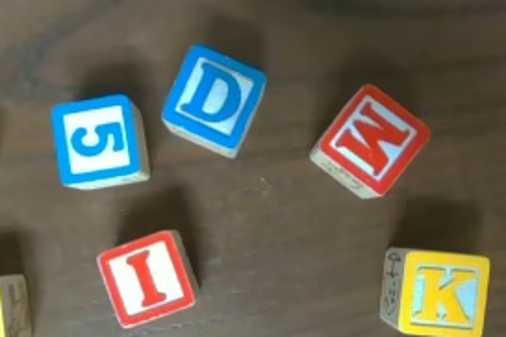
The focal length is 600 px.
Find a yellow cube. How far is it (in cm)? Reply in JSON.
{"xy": [434, 282], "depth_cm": 21.6}
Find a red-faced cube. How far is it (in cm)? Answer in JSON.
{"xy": [147, 273], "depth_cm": 22.4}
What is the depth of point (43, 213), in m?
0.257
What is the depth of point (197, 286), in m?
0.252
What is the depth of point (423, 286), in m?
0.216
